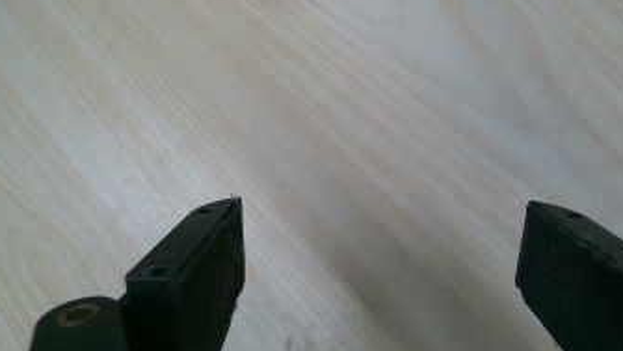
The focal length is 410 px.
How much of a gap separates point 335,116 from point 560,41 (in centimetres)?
8.2

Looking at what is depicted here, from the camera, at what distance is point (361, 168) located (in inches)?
5.64

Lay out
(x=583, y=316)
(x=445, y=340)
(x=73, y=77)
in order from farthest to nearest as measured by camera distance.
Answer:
(x=73, y=77) > (x=445, y=340) > (x=583, y=316)

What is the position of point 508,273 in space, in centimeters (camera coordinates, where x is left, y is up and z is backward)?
(-6.6, -3.3, -12.9)

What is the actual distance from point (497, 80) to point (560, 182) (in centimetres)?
4.1

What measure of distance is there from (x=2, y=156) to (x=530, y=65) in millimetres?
208

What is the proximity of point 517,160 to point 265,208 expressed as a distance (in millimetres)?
90

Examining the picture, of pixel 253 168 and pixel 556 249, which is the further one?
pixel 253 168

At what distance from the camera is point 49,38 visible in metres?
0.178

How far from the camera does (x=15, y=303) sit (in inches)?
6.42

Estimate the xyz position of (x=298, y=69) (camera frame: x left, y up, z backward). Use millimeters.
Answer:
(4, 39, -152)

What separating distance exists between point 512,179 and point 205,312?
10.8 cm

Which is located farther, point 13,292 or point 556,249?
point 13,292

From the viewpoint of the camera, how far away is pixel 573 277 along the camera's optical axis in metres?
0.072

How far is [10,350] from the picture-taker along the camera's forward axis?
0.160 meters

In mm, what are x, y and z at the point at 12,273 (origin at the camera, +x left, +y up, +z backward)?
(117, -39, -166)

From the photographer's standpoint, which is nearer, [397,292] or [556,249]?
[556,249]

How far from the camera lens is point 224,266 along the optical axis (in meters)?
0.083

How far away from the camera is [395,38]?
14.7 cm

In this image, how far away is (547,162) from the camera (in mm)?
131

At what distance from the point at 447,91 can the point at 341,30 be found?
4.5 centimetres

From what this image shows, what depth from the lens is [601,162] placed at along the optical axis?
12.8 centimetres

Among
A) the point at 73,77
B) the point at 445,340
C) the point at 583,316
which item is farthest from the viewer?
the point at 73,77
